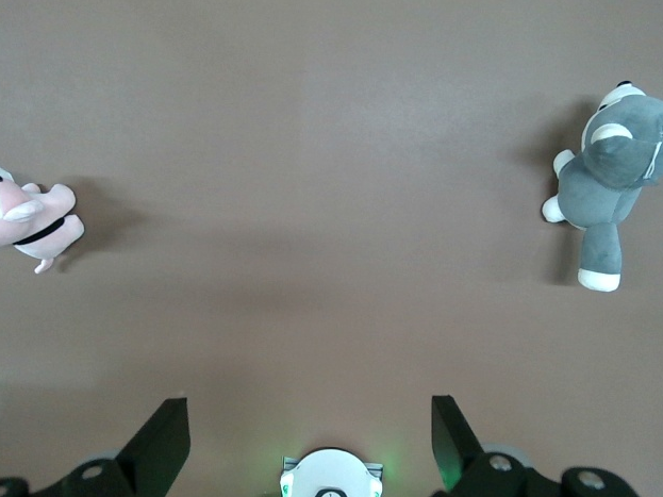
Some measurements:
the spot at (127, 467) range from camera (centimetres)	11.2
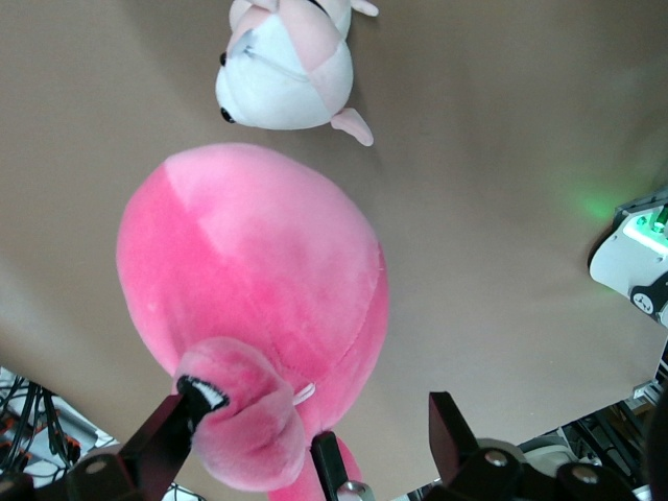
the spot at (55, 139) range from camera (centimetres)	42.8
